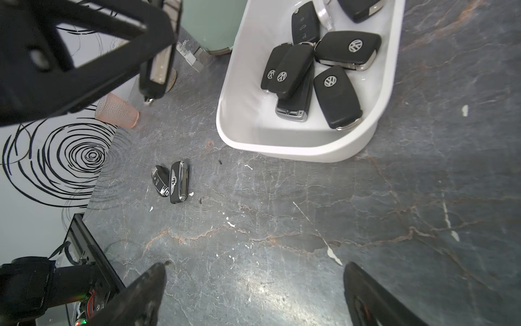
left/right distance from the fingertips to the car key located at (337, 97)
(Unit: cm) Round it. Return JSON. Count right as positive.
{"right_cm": 8}
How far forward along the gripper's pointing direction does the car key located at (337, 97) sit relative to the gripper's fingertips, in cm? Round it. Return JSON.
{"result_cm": 13}
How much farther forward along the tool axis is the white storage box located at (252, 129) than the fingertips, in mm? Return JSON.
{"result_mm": 172}
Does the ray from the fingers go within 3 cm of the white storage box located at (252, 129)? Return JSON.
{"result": true}
